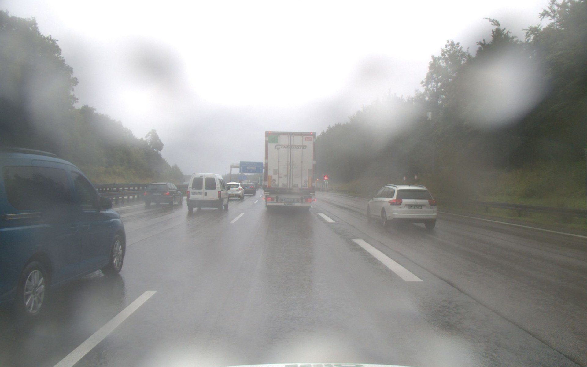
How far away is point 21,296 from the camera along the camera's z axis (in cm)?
490

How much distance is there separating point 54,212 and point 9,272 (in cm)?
186

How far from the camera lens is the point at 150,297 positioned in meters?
6.54

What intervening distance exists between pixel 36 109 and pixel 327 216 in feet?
237

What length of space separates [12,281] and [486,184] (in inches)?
1366

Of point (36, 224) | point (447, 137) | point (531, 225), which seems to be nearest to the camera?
point (36, 224)

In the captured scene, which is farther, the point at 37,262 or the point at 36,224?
the point at 36,224

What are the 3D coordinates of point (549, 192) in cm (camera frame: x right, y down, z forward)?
(1378, 63, 2705)

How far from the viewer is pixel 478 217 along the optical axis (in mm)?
24380

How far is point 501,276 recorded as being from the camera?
825 cm

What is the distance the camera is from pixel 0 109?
73494 millimetres

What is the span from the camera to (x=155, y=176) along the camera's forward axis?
96.5 ft

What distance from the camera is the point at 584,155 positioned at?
1111 inches

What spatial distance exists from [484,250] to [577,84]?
20.2 meters

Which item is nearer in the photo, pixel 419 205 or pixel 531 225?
pixel 419 205

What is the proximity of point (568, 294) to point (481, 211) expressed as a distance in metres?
23.0

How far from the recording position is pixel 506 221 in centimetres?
2169

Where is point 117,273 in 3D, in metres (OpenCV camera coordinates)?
(-2.84, 1.39, 7.76)

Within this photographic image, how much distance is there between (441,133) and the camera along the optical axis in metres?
47.1

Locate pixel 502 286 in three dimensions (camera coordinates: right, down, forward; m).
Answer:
(3.15, 1.55, 7.60)

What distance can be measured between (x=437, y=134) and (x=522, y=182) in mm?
14658

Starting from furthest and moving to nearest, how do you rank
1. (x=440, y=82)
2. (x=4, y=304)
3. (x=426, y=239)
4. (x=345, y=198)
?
(x=440, y=82), (x=345, y=198), (x=426, y=239), (x=4, y=304)

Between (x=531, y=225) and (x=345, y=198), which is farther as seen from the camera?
(x=345, y=198)
